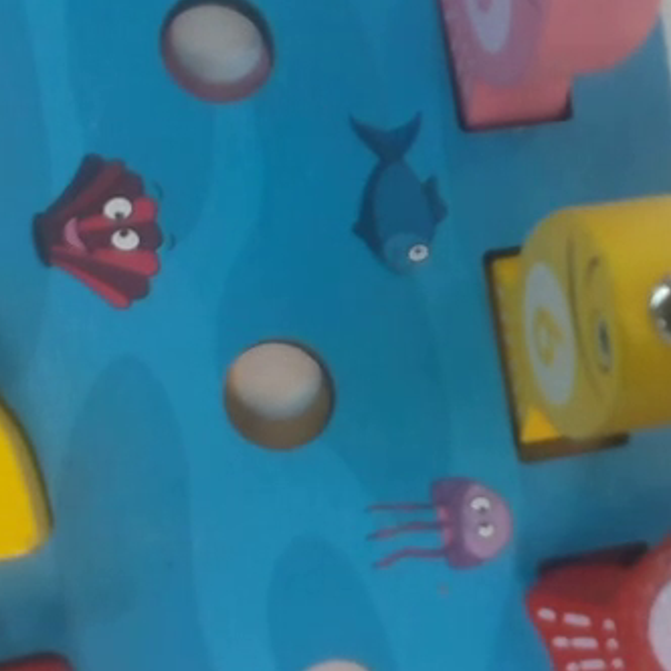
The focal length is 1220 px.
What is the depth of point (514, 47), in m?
0.122
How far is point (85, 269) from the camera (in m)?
0.129
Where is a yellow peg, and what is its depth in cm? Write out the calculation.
Position in the image: (621, 306)
Opposite edges: (604, 205), (640, 428)
Size in the image = √((640 − 604)² + (428 − 205)²) = 226 px
True size ≈ 2.1 cm
Distance from the camera = focal length × true size ÷ size in the image = 1220 × 2.1 ÷ 226 = 11.3 cm
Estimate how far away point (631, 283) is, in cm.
10.7
